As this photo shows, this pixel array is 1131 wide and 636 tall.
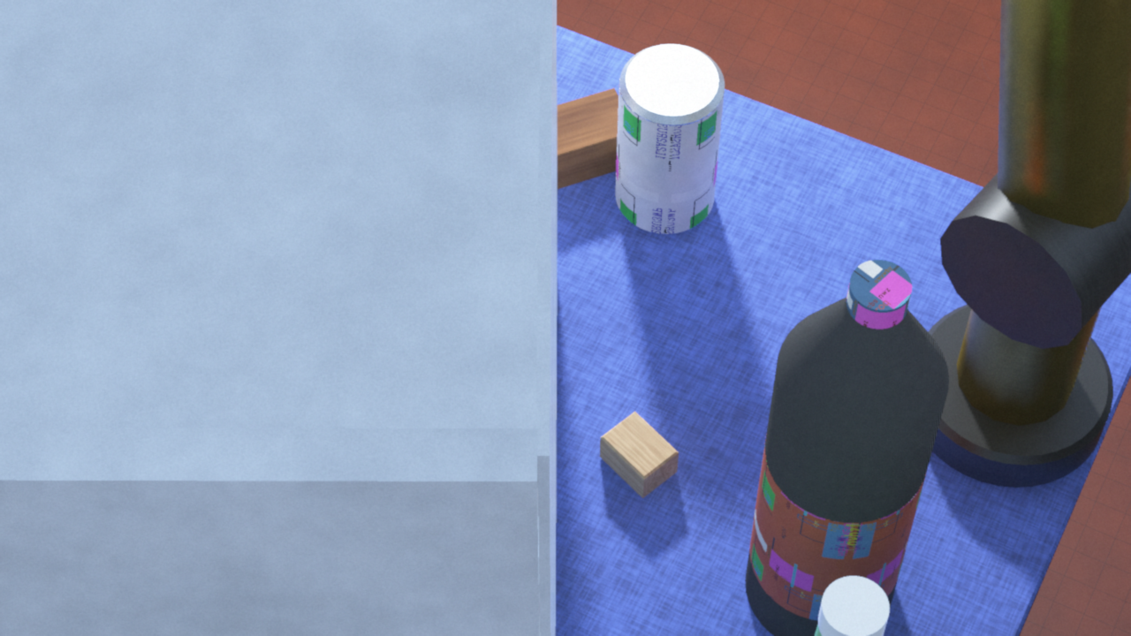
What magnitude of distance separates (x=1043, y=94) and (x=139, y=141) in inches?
22.38

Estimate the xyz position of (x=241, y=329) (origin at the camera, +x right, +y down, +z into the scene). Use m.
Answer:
(-0.097, 0.003, 0.670)

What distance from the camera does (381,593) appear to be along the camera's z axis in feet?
2.288

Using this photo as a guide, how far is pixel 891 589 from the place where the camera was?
1283mm

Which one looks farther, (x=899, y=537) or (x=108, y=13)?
(x=899, y=537)

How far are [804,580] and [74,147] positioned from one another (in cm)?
64.0

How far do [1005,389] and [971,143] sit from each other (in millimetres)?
1073

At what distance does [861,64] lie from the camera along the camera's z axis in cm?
242.6

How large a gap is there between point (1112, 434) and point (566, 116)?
2.920 ft

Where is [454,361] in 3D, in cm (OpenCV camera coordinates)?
(-3.3, 1.3, 66.4)

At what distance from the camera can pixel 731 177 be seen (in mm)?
1508

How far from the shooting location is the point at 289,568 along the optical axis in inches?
26.92

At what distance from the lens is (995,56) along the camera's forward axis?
95.80 inches

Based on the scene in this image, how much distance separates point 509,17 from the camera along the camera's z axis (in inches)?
29.16

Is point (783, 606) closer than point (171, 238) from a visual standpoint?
No

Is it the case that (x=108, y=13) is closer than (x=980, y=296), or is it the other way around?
(x=108, y=13)

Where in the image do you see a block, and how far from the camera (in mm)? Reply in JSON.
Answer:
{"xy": [639, 454], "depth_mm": 1356}

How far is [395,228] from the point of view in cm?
69.1
